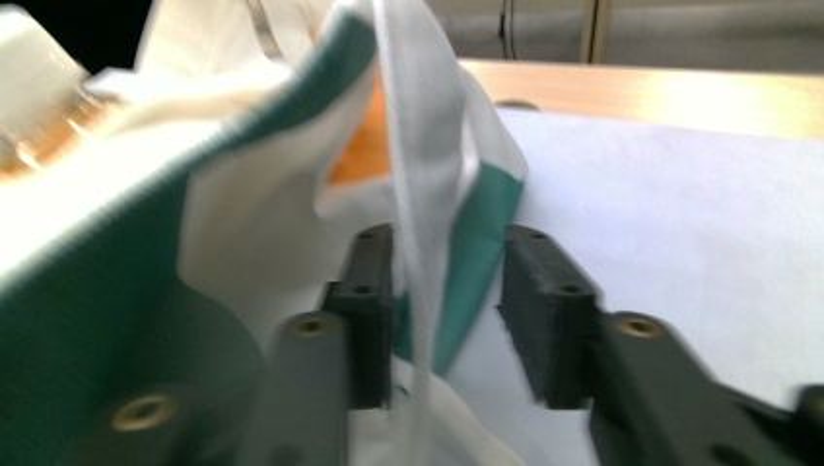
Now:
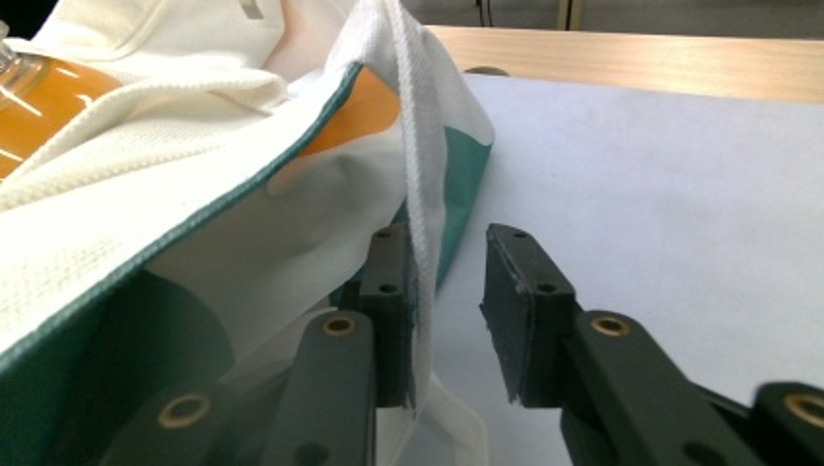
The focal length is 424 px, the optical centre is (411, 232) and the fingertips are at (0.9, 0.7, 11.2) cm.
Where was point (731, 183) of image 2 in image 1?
[775, 223]
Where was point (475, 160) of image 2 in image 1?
[509, 194]
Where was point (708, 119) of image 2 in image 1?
[746, 157]
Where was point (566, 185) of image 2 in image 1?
[601, 220]
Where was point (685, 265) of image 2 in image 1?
[728, 306]
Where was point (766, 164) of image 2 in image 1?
[813, 204]
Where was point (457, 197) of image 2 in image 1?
[492, 231]
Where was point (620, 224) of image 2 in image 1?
[658, 262]
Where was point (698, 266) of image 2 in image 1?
[743, 308]
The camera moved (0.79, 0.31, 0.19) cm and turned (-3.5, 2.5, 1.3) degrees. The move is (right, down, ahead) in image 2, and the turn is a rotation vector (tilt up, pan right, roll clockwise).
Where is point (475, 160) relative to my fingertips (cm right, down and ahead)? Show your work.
In image 1: (509, 194)
Lens distortion: small
With the camera's turn undone = (509, 194) rotated by (3.5, -2.5, -1.3) degrees = (489, 166)
Parallax in x = 489 - 475 = 14 px
Pixels from centre = 489 - 411 = 78 px
Depth = (focal length × move right - pixels from centre × move ahead) / parallax = (424 × 0.79 - 78 × 0.19) / 14 = (334.96 - 14.82) / 14 = 320.14 / 14 = 22.9 cm
Right of the camera = (x - centre x) × depth / focal length = (475 - 411) × 22.9 / 424 = 3.5 cm
Down from the camera = (y - centre y) × depth / focal length = (160 - 232) × 22.9 / 424 = -3.9 cm
From the fingertips = (right, down, depth) - fingertips = (3.5, -3.9, 22.9) - (0.9, 0.7, 11.2) = (2.6, -4.6, 11.7) cm
Between the fingers? no
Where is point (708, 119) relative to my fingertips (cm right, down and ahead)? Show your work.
In image 1: (746, 157)
Lens distortion: small
With the camera's turn undone = (746, 157) rotated by (3.5, -2.5, -1.3) degrees = (719, 126)
Parallax in x = 719 - 708 = 11 px
Pixels from centre = 719 - 411 = 308 px
Depth = (focal length × move right - pixels from centre × move ahead) / parallax = (424 × 0.79 - 308 × 0.19) / 11 = (334.96 - 58.52) / 11 = 276.44 / 11 = 25.1 cm
Right of the camera ≈ 17.8 cm
Down from the camera ≈ -6.8 cm
From the fingertips = (right, down, depth) - fingertips = (17.8, -6.8, 25.1) - (0.9, 0.7, 11.2) = (16.9, -7.5, 13.9) cm
Between the fingers? no
